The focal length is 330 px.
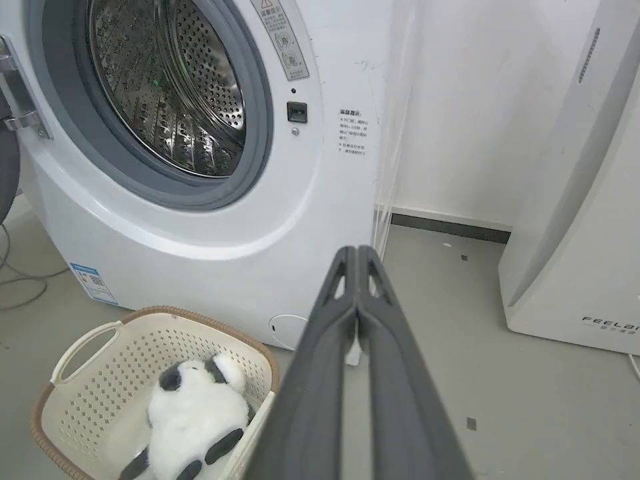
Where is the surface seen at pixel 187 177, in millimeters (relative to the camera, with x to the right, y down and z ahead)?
(-222, -105, 573)

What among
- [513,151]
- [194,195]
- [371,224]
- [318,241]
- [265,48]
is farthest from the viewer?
[513,151]

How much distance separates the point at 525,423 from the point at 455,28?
31.33 inches

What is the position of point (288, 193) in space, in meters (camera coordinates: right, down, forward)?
(-0.041, -0.061, 0.439)

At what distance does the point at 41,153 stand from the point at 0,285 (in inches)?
21.67

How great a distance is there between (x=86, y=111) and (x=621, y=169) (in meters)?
0.769

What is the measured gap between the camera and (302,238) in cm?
45.1

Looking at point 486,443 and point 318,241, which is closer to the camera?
point 318,241

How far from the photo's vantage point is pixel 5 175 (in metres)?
0.497

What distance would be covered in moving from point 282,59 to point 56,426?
0.562 m

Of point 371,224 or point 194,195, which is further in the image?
point 194,195

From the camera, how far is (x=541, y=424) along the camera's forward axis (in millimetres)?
533

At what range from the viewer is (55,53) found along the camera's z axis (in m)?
0.445

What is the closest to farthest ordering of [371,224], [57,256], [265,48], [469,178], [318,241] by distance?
1. [265,48]
2. [371,224]
3. [318,241]
4. [469,178]
5. [57,256]

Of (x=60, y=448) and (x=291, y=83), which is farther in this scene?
(x=60, y=448)

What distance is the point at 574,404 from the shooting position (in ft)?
1.811

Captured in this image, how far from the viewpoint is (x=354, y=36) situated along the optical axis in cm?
28.7

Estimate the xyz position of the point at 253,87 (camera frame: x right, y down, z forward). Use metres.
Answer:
(-0.073, -0.167, 0.364)

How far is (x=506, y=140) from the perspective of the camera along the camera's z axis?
75.9 cm

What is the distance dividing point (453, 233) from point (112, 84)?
2.860ft

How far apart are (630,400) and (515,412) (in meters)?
0.231

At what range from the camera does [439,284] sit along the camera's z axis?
0.807 meters

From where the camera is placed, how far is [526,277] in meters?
0.612
